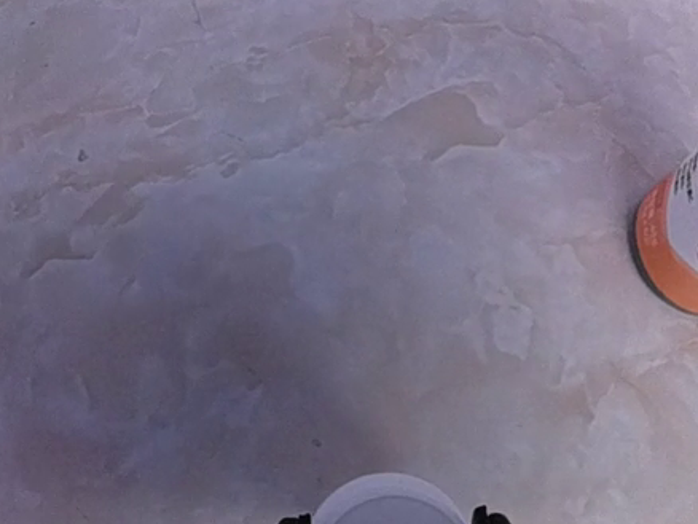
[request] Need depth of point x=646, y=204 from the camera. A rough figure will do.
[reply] 177 mm.
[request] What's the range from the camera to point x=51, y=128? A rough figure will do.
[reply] 197 mm.
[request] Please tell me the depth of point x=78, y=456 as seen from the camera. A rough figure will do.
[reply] 158 mm.
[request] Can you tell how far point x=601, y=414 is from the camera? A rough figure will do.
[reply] 166 mm.
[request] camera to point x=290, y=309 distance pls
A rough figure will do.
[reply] 176 mm.
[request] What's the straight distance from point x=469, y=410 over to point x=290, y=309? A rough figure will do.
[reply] 64 mm.
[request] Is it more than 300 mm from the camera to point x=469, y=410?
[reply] No.
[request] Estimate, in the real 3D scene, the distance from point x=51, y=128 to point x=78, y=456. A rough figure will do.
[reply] 124 mm.
